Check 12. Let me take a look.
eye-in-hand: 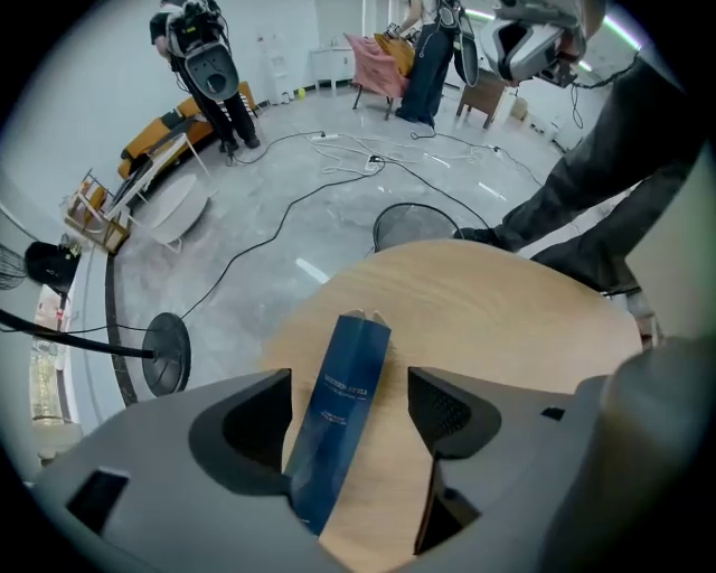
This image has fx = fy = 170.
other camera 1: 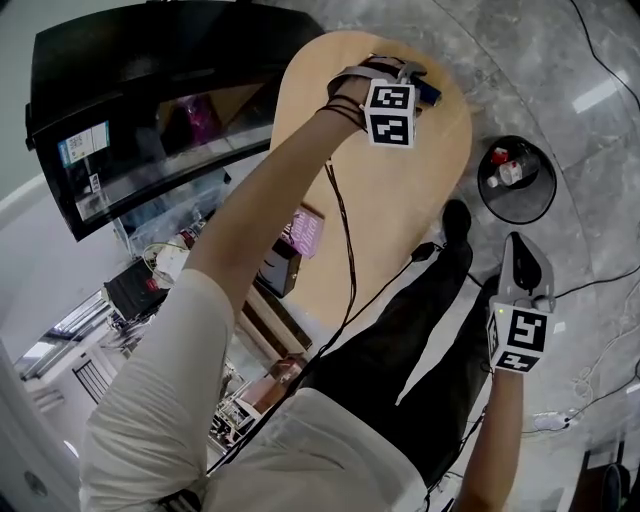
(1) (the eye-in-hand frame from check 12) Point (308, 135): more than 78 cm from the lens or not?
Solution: Yes
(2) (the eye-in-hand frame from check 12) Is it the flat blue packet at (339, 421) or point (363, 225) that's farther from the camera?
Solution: Point (363, 225)
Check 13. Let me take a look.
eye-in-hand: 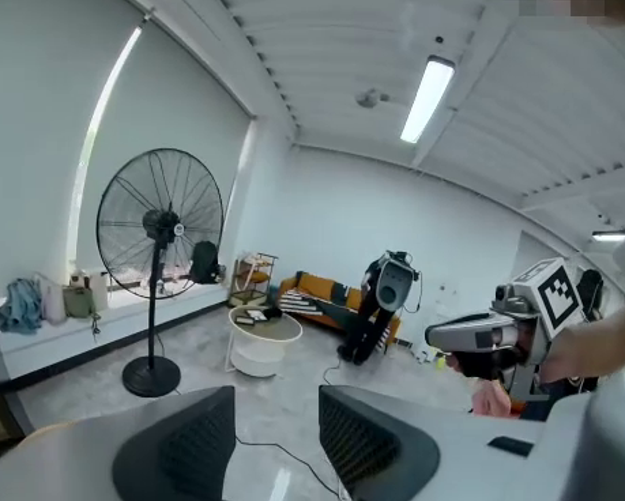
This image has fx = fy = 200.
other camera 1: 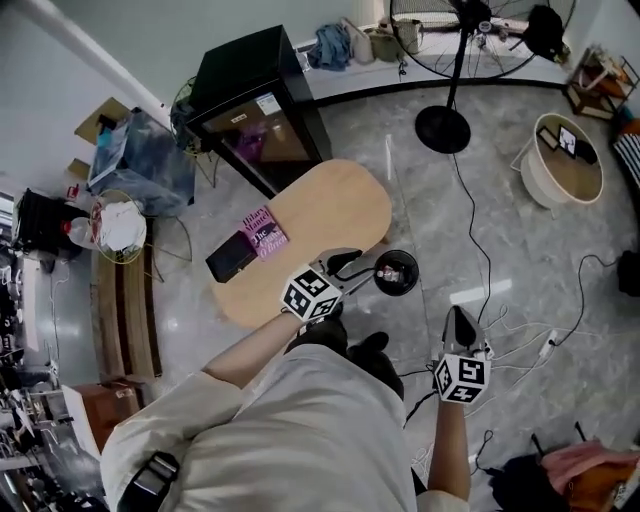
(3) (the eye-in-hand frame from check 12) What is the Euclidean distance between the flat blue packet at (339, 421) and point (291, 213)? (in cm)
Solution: Approx. 86.2 cm
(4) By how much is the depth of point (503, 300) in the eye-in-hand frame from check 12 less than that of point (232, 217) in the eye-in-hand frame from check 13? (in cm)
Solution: 238.8 cm
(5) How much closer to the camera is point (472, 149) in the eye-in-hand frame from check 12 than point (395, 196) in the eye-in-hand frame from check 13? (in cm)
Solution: 213.7 cm
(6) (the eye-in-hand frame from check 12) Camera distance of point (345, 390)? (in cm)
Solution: Approx. 8.3 cm
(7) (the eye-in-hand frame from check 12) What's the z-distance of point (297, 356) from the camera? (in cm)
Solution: Approx. 11.4 cm
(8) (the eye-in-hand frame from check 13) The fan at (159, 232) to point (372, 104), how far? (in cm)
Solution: Approx. 202.8 cm
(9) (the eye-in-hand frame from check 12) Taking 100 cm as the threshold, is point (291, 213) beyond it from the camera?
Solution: No
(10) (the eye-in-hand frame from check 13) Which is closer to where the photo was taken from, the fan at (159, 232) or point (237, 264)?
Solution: The fan at (159, 232)
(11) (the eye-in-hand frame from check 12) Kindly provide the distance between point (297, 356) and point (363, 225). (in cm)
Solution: Approx. 69.5 cm
